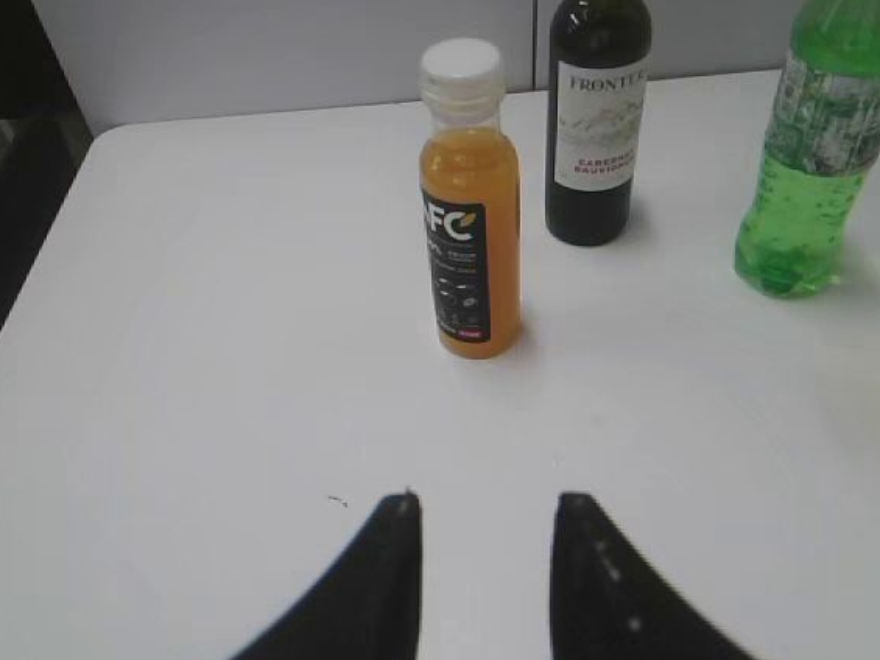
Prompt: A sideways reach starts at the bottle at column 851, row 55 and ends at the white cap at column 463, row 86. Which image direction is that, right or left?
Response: Left.

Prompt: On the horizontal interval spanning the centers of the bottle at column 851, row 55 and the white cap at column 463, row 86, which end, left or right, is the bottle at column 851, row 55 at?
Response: Right.

